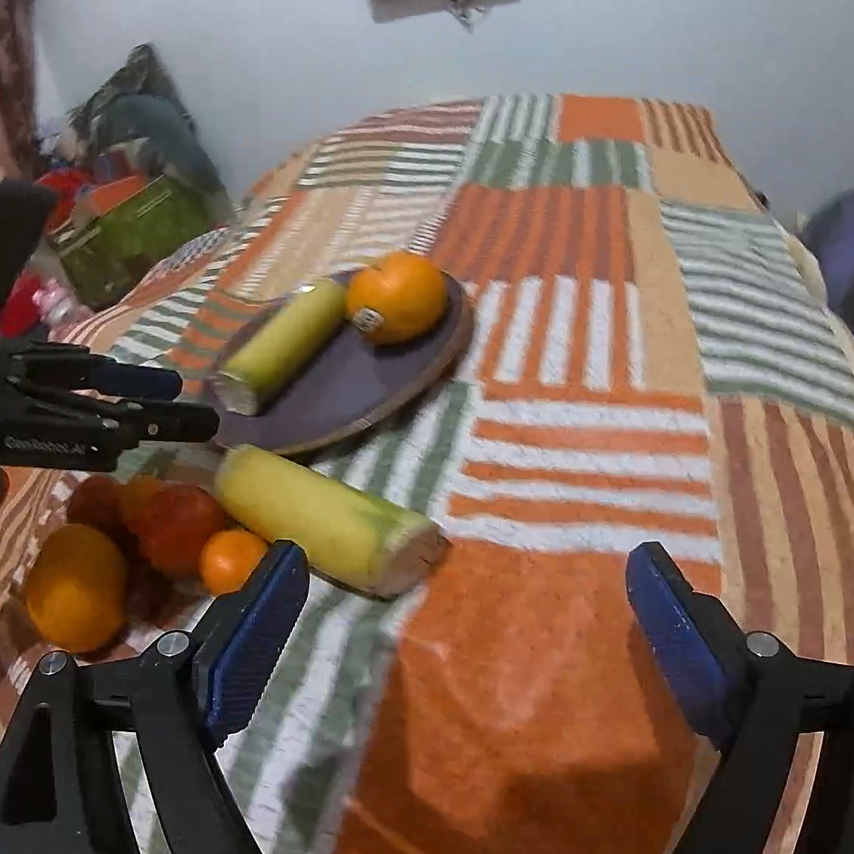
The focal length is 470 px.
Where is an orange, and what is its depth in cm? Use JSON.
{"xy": [395, 297], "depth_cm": 26.2}
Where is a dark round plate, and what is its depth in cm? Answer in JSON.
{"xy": [354, 383], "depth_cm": 27.8}
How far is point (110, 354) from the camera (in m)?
0.38
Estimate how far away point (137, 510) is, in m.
0.20
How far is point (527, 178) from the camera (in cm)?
44.1
